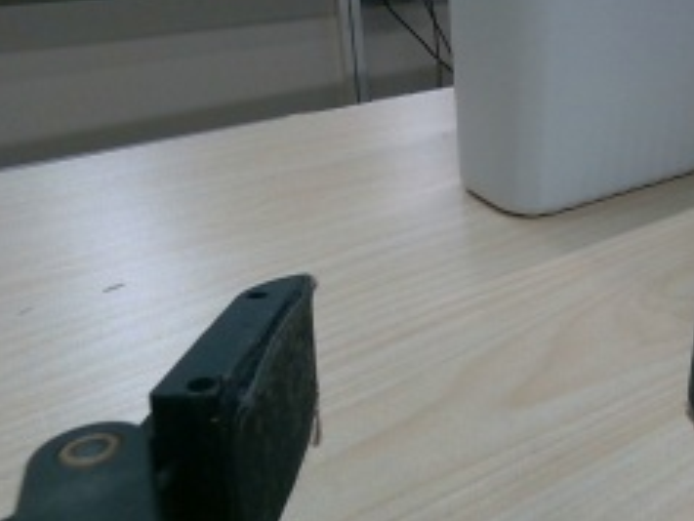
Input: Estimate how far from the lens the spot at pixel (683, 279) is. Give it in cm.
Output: 23.6
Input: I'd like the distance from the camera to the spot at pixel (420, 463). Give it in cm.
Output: 17.1
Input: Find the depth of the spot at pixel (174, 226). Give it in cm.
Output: 33.1
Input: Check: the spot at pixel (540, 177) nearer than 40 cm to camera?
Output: yes
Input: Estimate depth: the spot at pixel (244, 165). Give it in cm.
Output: 40.2
